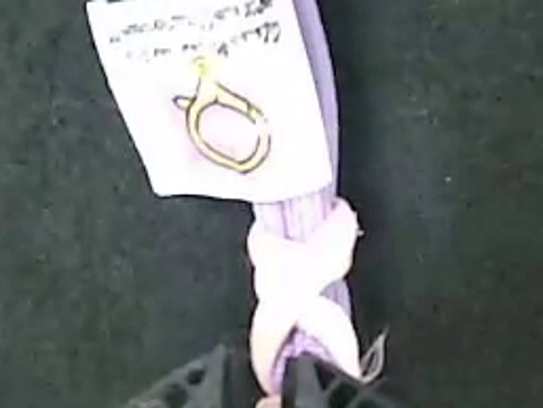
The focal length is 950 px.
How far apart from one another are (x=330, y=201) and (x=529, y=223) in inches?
1.40

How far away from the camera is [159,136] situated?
12.4 centimetres

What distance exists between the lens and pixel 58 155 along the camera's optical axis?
0.472 ft

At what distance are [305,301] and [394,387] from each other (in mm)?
25

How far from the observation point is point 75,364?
5.63 inches

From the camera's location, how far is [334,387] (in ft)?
0.40

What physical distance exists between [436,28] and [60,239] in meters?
0.07

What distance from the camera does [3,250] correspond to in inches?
5.60

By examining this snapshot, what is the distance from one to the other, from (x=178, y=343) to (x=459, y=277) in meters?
0.04

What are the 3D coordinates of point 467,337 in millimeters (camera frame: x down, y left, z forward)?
(20, -30, 142)

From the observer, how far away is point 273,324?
129mm

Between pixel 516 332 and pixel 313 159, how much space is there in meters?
0.04

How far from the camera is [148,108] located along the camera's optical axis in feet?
0.40

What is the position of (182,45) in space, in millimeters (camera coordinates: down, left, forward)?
(-19, 11, 118)

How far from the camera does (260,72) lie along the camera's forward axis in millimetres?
118

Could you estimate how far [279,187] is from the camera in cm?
12.3

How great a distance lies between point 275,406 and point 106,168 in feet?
0.14

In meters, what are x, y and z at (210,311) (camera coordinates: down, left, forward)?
(0.016, 0.009, 0.143)
